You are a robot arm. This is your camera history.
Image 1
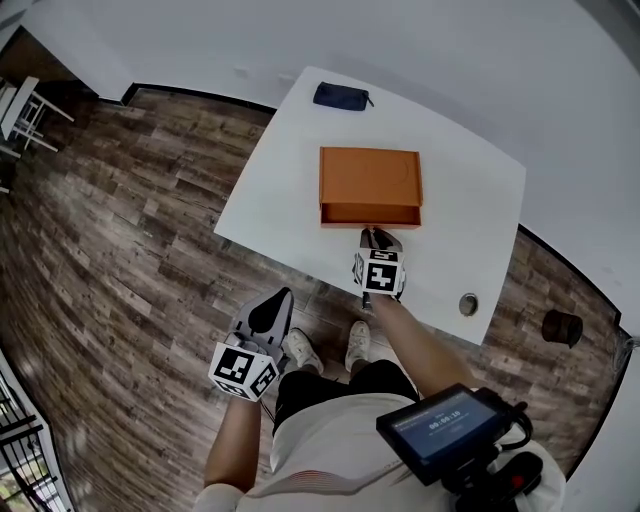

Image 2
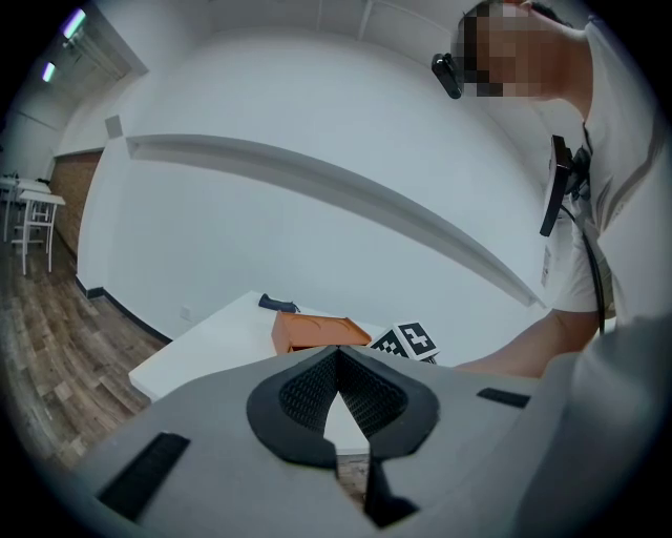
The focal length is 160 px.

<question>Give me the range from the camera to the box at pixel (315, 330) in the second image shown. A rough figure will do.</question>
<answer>41 centimetres</answer>
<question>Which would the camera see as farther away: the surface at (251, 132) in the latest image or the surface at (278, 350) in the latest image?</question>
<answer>the surface at (251, 132) in the latest image</answer>
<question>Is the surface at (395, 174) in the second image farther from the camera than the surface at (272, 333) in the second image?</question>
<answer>yes</answer>
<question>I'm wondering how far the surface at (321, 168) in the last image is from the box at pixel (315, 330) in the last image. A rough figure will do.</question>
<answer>84 centimetres</answer>
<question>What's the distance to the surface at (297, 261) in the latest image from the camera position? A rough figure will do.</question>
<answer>92 centimetres</answer>
